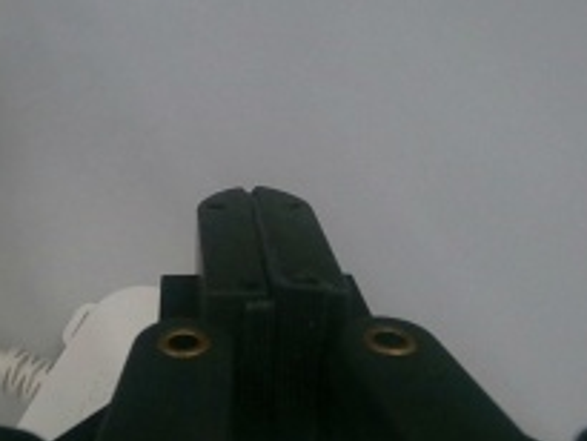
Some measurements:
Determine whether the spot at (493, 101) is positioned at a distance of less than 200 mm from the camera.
No.
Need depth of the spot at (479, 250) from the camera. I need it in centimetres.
23.1 cm from the camera.
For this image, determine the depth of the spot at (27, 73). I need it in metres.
About 0.248 m from the camera.
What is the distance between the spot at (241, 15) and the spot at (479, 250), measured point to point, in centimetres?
My estimate is 14.7 cm.
